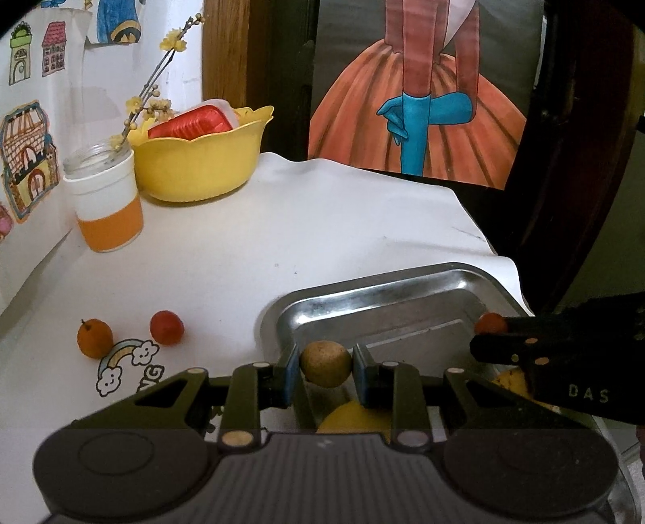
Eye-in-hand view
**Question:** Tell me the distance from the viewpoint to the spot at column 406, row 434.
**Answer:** The spot at column 406, row 434 sits about 2.4in away.

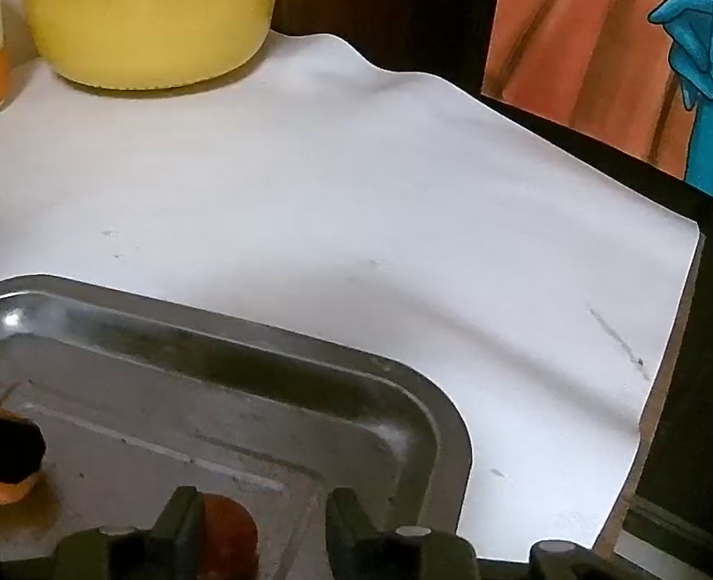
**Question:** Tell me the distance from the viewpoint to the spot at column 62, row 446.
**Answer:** The spot at column 62, row 446 sits about 7.9in away.

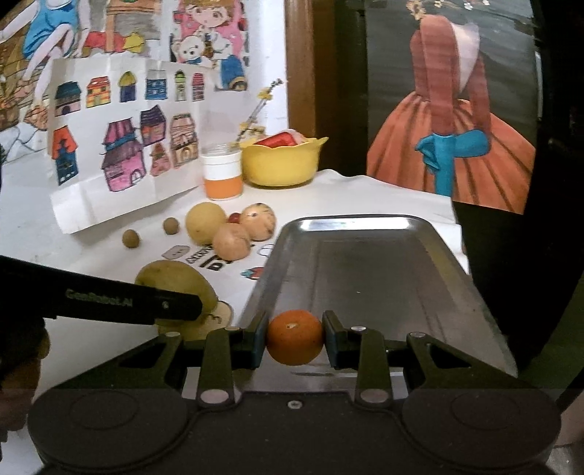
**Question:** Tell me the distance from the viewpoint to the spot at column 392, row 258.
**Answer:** The spot at column 392, row 258 sits about 11.9in away.

